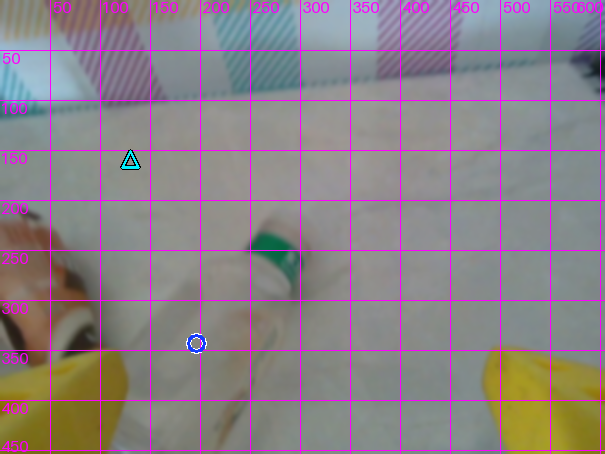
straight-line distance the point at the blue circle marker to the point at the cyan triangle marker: 0.252 meters.
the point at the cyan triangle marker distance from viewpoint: 0.377 meters.
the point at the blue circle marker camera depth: 0.196 meters.
